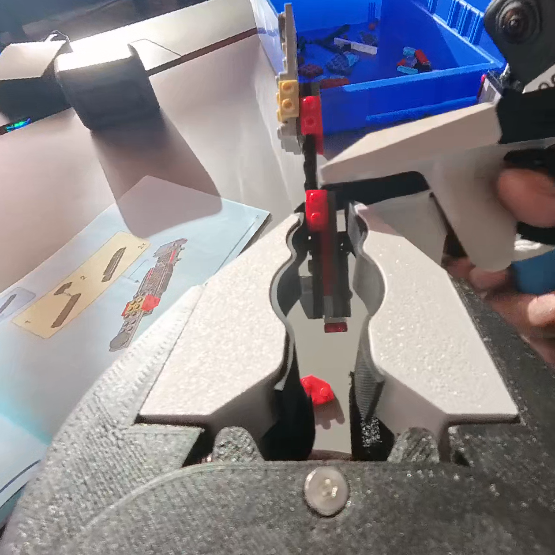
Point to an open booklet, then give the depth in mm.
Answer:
(76, 289), 265 mm

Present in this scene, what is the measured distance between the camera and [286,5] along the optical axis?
5.70 inches

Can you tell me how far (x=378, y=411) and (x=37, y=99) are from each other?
1.660ft

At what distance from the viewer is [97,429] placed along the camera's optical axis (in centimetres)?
6.9

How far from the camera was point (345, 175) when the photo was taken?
0.12 meters

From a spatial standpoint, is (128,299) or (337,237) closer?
(337,237)

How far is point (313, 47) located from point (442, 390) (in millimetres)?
517

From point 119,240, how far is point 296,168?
0.515 ft

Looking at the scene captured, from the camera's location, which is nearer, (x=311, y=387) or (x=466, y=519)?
(x=466, y=519)

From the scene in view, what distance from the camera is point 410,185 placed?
0.14m

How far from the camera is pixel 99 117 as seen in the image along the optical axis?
374 mm

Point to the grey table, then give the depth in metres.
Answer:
[200, 156], 0.343 metres

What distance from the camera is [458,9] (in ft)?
1.09

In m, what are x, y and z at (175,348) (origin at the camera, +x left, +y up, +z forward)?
(0.021, -0.015, 0.082)

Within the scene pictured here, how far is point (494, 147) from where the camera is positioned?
115 millimetres

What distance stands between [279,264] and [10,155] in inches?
15.29

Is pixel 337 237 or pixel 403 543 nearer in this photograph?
pixel 403 543

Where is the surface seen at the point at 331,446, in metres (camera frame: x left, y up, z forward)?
(-0.030, -0.085, 0.187)

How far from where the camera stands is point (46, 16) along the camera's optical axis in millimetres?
1997
